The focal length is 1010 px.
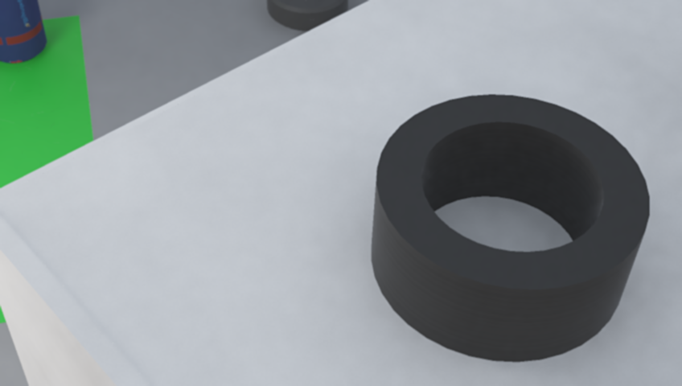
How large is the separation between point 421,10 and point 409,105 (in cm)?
8.5

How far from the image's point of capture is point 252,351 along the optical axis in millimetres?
417

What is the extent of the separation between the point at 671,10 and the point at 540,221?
0.647 ft

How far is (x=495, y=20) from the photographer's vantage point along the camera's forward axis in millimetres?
581

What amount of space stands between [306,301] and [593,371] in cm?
12.4

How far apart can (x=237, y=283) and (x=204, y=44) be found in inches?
34.31

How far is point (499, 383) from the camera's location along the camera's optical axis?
16.09 inches

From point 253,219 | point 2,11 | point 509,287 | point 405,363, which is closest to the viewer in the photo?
point 509,287

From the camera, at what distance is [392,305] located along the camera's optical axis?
0.433 metres

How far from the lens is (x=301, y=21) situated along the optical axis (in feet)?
4.208

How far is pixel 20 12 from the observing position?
3.891 ft

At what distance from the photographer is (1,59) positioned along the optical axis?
1227 mm

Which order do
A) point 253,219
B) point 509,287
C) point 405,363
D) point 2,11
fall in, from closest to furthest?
point 509,287 → point 405,363 → point 253,219 → point 2,11

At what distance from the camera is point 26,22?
1201 millimetres

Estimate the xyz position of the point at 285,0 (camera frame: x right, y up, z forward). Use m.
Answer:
(-0.071, 0.246, 1.284)

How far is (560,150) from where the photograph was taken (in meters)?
0.446

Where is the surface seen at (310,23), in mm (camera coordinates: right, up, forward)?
(-40, 216, 1285)

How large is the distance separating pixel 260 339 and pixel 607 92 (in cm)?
24.1

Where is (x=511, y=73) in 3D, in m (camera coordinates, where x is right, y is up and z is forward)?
(0.093, 0.065, 0.547)

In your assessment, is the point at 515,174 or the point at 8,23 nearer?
the point at 515,174

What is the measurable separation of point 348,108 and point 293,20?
0.784m

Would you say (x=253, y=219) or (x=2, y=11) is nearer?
(x=253, y=219)
